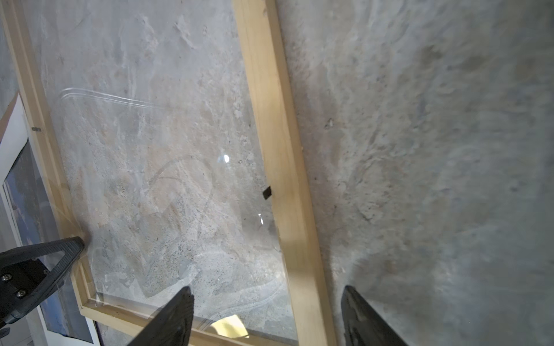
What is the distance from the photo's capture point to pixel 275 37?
0.314 feet

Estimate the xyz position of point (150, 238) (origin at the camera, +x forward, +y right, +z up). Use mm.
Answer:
(185, -111, -45)

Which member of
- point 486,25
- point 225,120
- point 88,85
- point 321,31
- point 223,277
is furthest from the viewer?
point 88,85

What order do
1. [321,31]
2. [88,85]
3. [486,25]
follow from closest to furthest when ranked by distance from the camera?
[486,25] → [321,31] → [88,85]

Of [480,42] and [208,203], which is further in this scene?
[208,203]

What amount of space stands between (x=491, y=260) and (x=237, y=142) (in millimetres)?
128

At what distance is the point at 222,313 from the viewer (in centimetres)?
15.3

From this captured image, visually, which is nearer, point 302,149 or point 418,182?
point 418,182

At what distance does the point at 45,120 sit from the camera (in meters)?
0.250

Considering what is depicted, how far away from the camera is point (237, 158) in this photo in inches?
4.90

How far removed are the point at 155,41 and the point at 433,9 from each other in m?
0.165

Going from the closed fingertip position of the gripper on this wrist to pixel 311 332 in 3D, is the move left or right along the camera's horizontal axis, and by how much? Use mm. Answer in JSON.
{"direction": "right", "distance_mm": 26}

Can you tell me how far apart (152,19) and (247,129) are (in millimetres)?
110

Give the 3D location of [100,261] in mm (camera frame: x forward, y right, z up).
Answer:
(246, -212, -88)

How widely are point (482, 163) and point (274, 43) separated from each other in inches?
3.90

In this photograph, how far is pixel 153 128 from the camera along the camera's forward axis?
0.521 feet

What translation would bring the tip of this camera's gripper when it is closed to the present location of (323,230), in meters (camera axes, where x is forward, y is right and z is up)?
(0.011, 0.031, 0.028)

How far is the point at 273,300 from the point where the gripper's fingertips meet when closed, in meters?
0.038

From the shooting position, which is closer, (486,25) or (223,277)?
(486,25)

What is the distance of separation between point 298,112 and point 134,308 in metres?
0.265

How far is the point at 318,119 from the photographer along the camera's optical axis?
0.097 metres

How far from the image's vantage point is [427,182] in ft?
0.265

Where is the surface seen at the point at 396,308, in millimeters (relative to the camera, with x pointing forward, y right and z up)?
(93, 63, -55)

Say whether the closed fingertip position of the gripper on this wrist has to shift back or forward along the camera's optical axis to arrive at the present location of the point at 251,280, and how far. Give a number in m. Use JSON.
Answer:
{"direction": "forward", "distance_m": 0.039}

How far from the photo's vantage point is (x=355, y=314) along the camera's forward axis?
73mm

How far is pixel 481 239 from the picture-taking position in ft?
0.248

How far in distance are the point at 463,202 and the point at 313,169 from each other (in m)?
0.061
